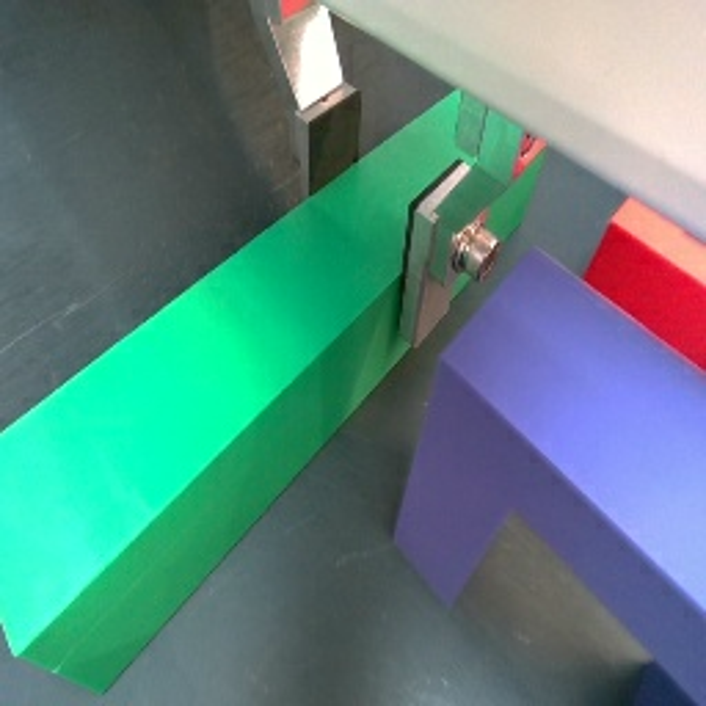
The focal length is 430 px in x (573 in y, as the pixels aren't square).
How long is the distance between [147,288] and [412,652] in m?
0.117

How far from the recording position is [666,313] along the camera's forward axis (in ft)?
0.491

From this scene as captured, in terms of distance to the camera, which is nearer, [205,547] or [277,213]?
[205,547]

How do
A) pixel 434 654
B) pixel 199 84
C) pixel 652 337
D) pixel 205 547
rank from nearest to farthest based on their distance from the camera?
1. pixel 652 337
2. pixel 434 654
3. pixel 205 547
4. pixel 199 84

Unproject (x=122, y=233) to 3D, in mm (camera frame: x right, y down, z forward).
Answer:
(-72, -30, 139)

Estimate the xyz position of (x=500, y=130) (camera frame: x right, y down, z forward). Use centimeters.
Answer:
(4.3, -4.6, 11.7)

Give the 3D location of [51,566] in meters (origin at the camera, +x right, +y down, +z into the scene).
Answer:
(-0.066, 0.036, 0.097)

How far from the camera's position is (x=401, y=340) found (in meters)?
0.150

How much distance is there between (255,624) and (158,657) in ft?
0.080

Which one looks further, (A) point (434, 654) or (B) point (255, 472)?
(B) point (255, 472)

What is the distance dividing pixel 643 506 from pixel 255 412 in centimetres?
8.9

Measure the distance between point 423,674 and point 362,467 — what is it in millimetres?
46

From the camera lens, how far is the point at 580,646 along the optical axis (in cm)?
11.3

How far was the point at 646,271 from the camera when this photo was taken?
14.9 cm

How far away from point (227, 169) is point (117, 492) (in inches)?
3.71

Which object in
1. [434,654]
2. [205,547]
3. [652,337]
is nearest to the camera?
[652,337]

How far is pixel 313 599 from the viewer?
0.116m

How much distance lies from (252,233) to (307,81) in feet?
0.149

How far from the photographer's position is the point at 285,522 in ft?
0.414

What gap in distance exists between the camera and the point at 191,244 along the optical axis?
5.97 inches

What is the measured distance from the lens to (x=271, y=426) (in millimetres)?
127

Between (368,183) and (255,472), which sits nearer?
(255,472)

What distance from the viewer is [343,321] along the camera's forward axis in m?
0.137
